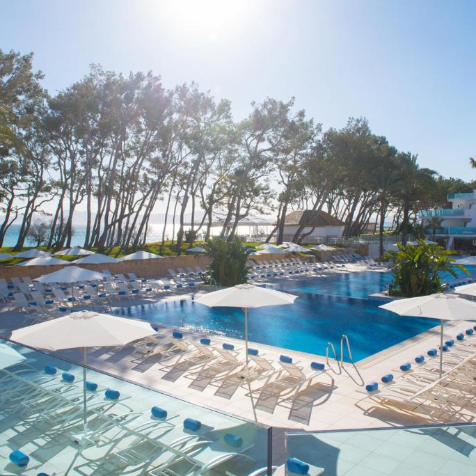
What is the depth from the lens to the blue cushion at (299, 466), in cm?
322.3
